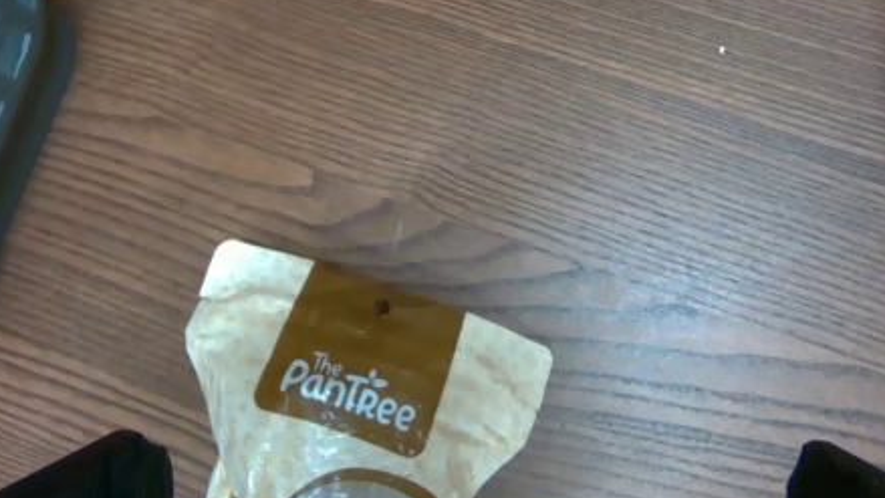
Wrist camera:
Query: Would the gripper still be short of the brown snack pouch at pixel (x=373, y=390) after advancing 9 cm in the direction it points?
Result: Yes
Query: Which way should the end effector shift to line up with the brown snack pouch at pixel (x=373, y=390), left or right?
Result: From what I can see, left.
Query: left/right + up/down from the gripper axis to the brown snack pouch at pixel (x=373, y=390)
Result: Move the gripper 3.7 cm to the left and 9.1 cm down.
